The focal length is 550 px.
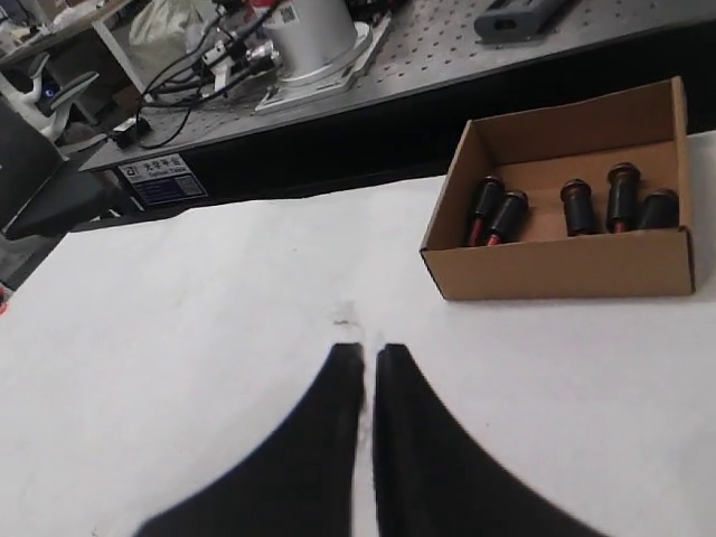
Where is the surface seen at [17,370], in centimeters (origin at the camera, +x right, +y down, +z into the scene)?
(-39.7, 14.5, 63.2)

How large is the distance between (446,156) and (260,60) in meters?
0.342

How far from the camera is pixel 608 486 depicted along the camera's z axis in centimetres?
27.1

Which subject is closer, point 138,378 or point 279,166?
point 138,378

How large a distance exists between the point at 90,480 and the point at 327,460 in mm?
448

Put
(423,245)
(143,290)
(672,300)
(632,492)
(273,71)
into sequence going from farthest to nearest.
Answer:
(273,71), (143,290), (423,245), (672,300), (632,492)

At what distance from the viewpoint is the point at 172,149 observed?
756 millimetres

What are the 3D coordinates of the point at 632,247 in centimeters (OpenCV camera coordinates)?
(15.4, 0.2, 31.6)

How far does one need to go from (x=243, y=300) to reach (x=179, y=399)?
0.113 m

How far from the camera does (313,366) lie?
0.425 metres

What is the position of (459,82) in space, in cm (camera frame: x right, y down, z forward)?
(10.0, -16.9, 57.2)

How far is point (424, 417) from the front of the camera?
88 mm

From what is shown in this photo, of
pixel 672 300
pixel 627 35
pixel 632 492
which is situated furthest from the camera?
pixel 627 35

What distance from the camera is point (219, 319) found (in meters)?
0.532

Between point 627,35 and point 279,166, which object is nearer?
point 627,35

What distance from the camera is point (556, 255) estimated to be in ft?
1.113

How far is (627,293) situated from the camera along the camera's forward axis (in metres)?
0.343

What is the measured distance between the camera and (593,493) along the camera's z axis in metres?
0.271

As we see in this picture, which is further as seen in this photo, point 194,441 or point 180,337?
point 180,337

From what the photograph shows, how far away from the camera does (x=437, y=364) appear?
0.374 metres

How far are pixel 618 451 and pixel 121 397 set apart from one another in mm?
418

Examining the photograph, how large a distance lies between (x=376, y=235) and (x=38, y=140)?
2268mm

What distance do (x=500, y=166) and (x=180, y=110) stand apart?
59.2cm
